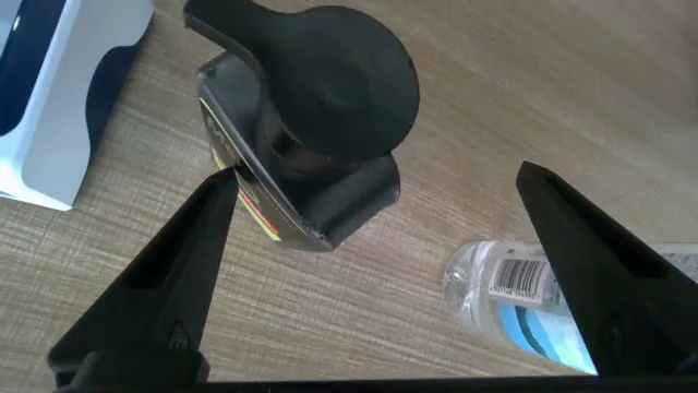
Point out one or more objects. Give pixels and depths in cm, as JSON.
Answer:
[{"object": "blue-and-white label", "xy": [513, 290], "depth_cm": 17.5}]

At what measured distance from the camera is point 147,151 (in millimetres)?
174

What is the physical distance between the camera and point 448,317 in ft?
0.710

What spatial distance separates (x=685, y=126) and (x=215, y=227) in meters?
0.425

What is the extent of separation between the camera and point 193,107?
0.183m

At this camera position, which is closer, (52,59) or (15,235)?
(52,59)

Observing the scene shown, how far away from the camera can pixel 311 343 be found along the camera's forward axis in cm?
18.8

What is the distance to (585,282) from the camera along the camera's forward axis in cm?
8.7

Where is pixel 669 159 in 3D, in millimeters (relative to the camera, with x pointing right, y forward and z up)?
(289, 311, 30)

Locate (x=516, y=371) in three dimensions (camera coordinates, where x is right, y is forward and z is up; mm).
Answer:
(112, 229, -117)

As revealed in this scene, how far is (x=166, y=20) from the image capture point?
0.604 ft

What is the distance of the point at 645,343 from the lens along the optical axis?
6.9 centimetres

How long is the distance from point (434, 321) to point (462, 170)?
0.098 m

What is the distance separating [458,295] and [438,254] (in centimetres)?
2.6

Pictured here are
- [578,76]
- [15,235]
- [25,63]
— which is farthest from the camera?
[578,76]

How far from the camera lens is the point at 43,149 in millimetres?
117

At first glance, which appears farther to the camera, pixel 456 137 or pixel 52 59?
pixel 456 137

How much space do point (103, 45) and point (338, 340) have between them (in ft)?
0.572
